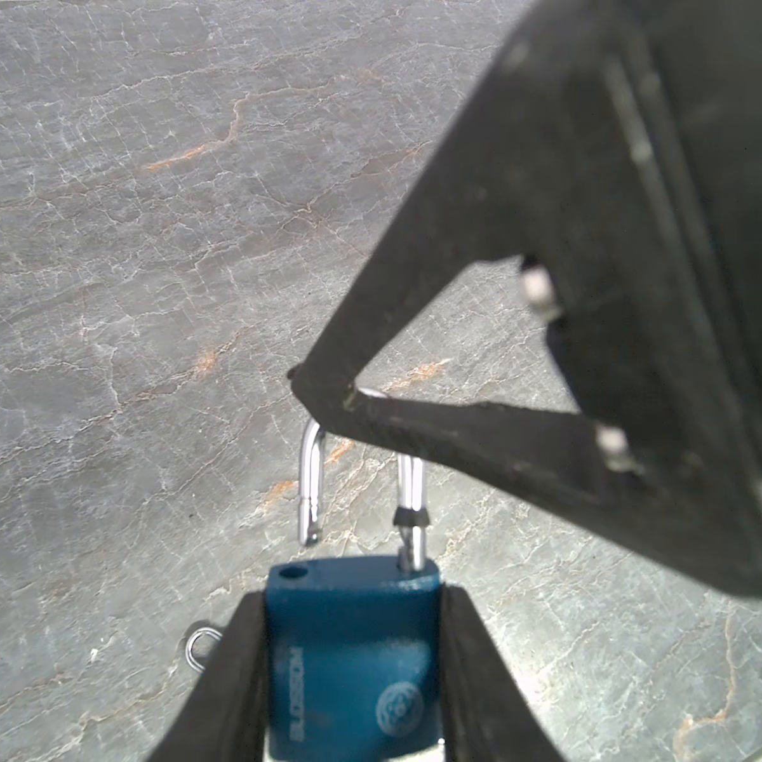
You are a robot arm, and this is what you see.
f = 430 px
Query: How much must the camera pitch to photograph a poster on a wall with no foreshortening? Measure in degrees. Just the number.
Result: 66
